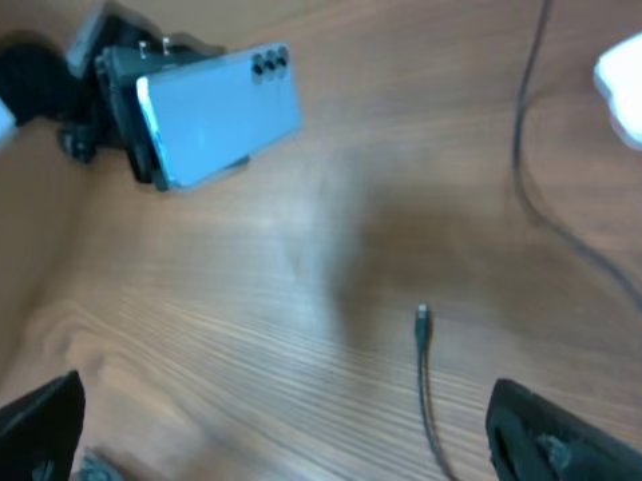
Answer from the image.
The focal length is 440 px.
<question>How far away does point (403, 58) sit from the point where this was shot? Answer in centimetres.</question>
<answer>55.1 cm</answer>
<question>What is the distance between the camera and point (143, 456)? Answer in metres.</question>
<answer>0.527 m</answer>
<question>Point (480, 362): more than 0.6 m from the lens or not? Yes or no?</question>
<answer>no</answer>
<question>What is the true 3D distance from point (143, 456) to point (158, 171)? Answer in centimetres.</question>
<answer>39.2 cm</answer>
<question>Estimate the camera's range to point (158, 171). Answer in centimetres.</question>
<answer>33.1 cm</answer>
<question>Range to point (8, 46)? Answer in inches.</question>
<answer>11.9 in</answer>
